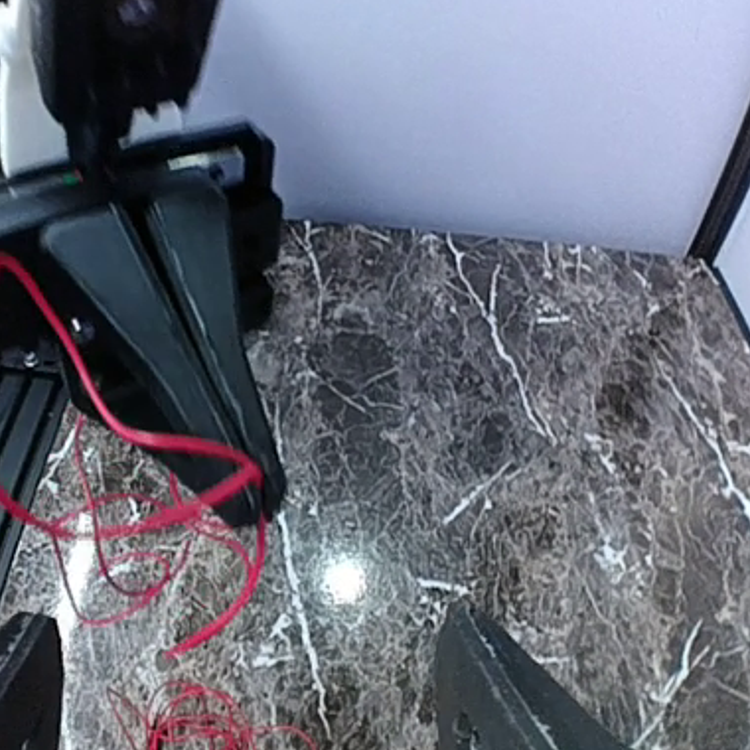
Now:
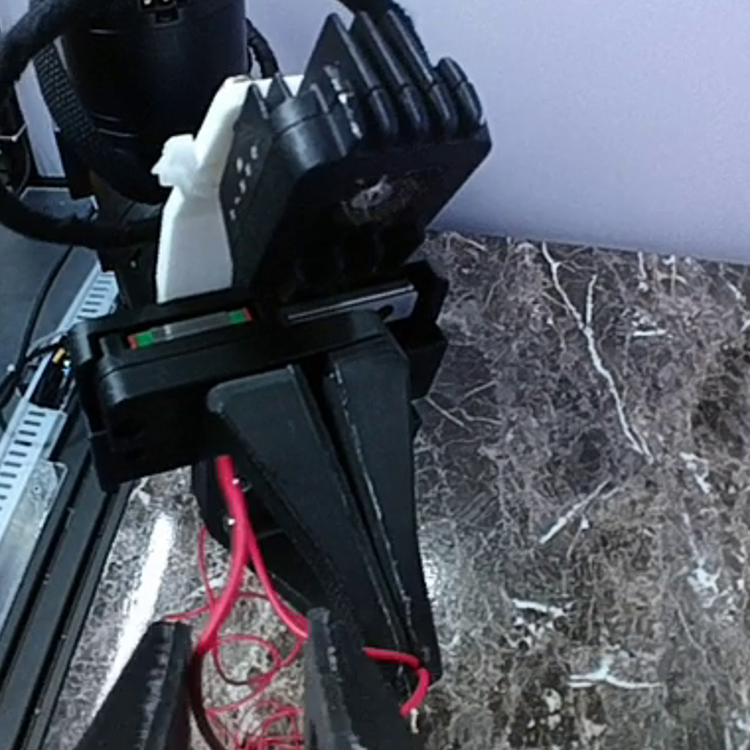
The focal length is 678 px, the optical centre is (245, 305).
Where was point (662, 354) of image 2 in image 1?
[565, 339]
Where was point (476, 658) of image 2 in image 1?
[382, 636]
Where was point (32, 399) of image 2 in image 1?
out of view
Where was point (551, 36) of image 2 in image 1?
[453, 32]
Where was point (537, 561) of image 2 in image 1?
[441, 541]
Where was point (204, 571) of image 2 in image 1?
[111, 556]
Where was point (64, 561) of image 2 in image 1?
out of view
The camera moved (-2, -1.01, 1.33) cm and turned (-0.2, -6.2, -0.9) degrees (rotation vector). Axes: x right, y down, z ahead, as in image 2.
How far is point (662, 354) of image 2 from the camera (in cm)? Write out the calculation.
Same point in image 1: (565, 339)
Lens distortion: too large to triangulate
Depth ≈ 57.0 cm
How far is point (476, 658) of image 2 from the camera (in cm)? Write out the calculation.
Same point in image 1: (382, 636)
Lens distortion: too large to triangulate
Depth ≈ 39.7 cm
